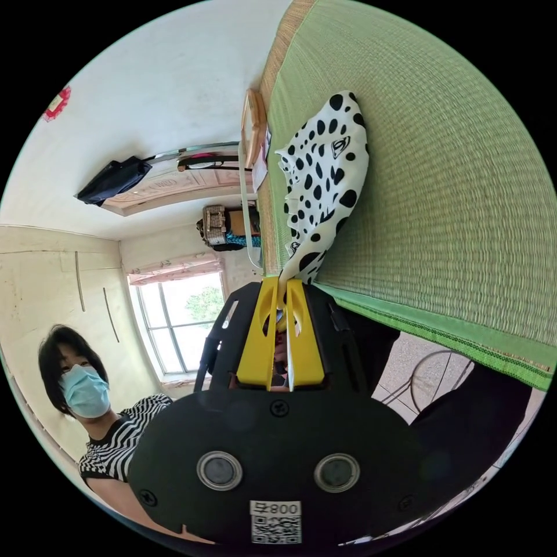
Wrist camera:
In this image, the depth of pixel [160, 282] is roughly 2818 mm.
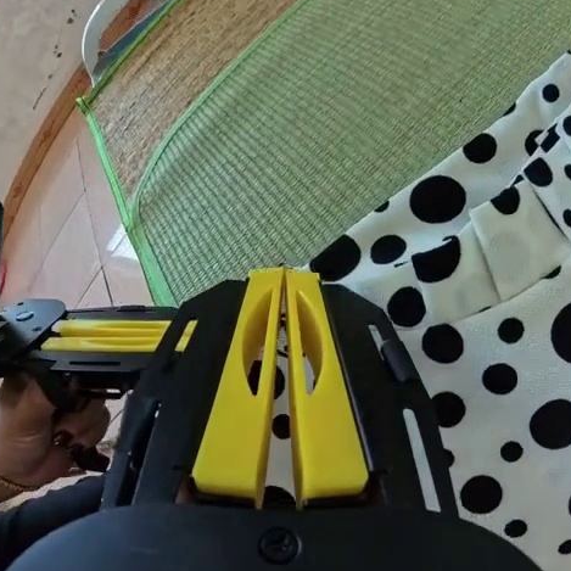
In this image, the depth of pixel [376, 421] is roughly 71 mm.
